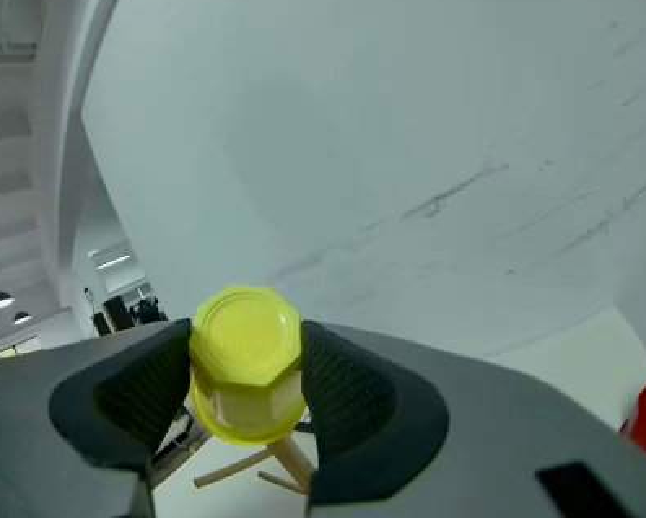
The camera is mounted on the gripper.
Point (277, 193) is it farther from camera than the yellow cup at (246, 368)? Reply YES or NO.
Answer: YES
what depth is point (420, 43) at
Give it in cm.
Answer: 26.4 cm
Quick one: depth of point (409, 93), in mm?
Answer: 303 mm
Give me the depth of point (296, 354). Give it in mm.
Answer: 106 mm
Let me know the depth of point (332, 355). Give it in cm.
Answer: 8.8 cm
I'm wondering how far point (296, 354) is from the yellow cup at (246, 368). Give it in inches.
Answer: 0.9 in
